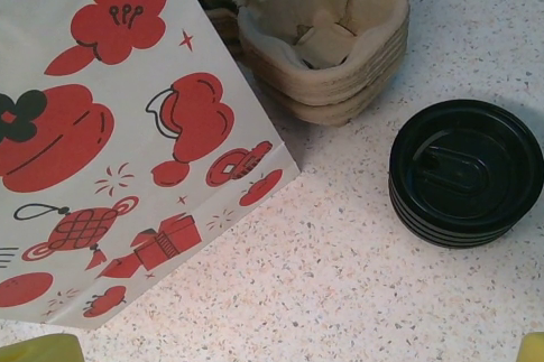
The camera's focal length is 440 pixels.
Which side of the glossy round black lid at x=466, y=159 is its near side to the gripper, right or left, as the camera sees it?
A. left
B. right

A. left

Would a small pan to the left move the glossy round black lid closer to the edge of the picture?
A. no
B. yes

B. yes

